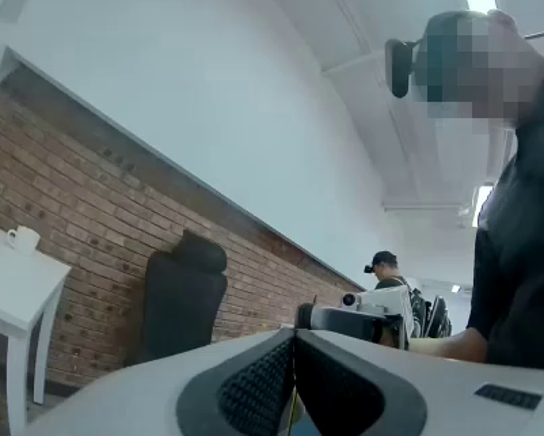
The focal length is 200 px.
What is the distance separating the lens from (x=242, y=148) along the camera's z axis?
4.082ft

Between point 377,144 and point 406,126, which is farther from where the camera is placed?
point 377,144

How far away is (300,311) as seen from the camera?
177 mm

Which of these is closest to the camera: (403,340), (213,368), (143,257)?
(213,368)

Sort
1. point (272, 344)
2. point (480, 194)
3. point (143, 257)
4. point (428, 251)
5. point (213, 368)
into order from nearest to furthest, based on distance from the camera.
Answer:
point (213, 368) < point (272, 344) < point (143, 257) < point (480, 194) < point (428, 251)

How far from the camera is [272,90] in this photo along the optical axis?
1.382 m

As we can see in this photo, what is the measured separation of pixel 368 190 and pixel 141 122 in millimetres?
2660

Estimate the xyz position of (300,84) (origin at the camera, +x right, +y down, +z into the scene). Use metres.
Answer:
(0.225, -1.149, 1.594)

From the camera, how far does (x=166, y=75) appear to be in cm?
88.9

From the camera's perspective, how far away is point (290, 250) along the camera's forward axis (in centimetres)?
179.6

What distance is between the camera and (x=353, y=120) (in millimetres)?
2250

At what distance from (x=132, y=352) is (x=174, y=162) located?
934 millimetres

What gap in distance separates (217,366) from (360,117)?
266.8cm

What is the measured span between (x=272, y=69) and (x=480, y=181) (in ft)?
9.106

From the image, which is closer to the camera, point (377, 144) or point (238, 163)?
point (238, 163)

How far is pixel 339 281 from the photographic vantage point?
2.458 metres

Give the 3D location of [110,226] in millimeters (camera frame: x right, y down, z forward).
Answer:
(-796, 31, 885)

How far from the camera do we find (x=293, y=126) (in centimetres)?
156.0

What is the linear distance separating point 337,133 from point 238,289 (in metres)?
1.792

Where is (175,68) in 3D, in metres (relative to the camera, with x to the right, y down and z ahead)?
(-0.517, -0.785, 0.914)

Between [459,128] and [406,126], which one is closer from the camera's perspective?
[459,128]

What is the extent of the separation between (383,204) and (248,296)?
276.6 centimetres

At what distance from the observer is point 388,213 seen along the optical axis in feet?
11.166
